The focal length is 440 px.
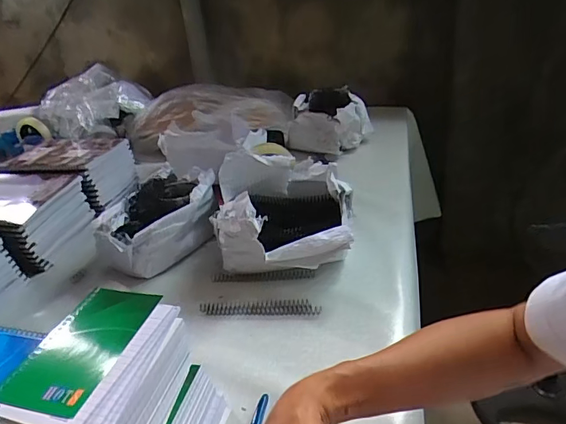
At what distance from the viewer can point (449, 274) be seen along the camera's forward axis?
1484mm

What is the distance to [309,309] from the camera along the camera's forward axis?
1.896 ft

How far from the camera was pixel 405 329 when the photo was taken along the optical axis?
0.540 m

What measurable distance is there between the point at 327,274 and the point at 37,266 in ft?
1.557

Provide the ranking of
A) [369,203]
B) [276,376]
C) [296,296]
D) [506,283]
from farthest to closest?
[506,283]
[369,203]
[296,296]
[276,376]

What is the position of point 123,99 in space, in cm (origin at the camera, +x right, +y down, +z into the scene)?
(-42.8, -30.3, 117.1)

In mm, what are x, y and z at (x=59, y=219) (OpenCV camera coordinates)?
(-405, 13, 790)

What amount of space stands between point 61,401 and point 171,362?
9.4 cm

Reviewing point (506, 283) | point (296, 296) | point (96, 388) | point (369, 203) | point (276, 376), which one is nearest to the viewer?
point (96, 388)

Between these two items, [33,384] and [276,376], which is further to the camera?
[276,376]

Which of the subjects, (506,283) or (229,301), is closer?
(229,301)

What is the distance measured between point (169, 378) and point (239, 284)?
0.263m

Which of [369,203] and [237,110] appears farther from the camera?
[237,110]

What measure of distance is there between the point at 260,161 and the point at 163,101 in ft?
1.712

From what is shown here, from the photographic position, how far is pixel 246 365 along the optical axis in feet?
1.678

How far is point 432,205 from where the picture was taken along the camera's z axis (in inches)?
60.46

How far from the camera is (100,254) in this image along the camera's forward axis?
0.670m

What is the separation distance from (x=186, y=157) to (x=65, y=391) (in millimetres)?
625

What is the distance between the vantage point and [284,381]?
0.484m

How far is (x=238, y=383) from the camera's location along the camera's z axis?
48.7 centimetres

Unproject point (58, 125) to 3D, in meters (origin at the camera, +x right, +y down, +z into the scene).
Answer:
(-0.589, -0.226, 1.141)

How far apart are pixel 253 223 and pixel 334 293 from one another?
0.493ft

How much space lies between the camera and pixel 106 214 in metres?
0.676
